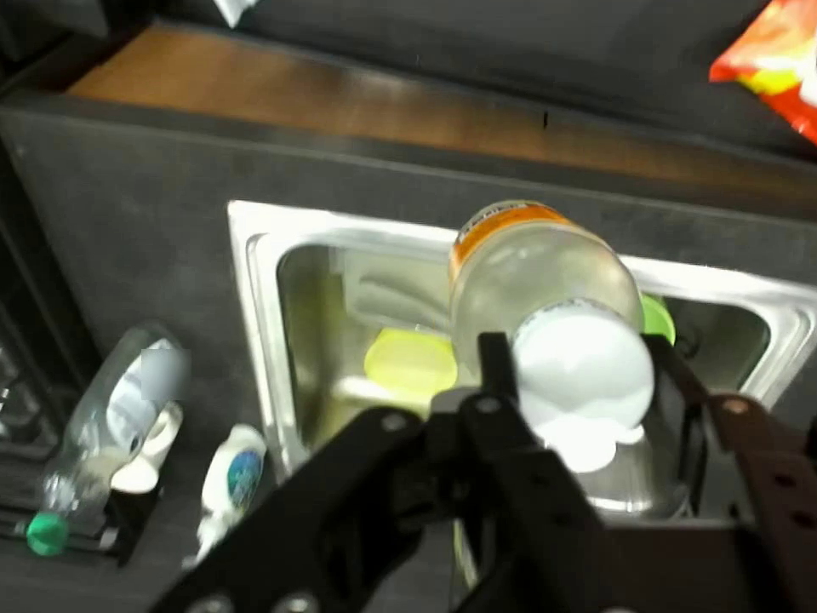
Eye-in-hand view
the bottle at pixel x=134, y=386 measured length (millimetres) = 238
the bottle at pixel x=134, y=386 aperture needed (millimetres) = 65
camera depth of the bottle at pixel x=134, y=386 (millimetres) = 620
